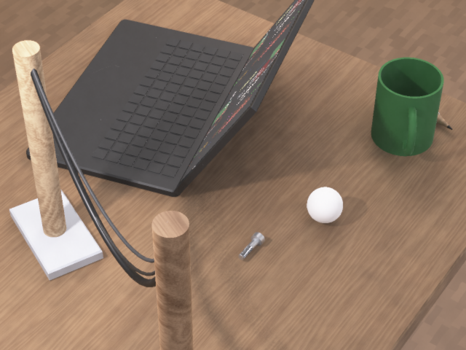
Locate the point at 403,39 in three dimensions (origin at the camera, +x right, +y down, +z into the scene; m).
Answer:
(0.416, -0.332, 2.613)

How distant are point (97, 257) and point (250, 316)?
191 millimetres

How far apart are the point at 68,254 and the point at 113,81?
12.49 inches

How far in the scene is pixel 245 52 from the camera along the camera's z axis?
4.912ft

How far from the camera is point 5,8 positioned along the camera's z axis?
8.841 ft

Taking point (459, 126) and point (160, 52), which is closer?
point (459, 126)

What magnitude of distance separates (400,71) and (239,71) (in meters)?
0.229

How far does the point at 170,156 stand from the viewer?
134.3 cm

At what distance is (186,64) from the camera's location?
1476 millimetres

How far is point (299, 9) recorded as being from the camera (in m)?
1.318

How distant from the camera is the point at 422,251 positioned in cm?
124.6

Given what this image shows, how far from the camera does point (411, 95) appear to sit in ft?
4.566

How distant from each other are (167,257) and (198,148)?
500 mm

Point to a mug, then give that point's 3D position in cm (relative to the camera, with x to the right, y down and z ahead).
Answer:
(404, 114), at (21.1, -7.5, 131.6)

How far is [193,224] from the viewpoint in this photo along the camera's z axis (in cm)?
127.5

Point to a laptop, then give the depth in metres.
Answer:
(167,100), 1.420 metres

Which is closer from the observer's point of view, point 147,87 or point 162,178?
point 162,178

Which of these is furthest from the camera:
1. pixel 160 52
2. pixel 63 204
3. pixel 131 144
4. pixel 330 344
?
pixel 160 52

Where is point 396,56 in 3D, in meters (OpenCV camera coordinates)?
(0.392, -0.284, 2.563)
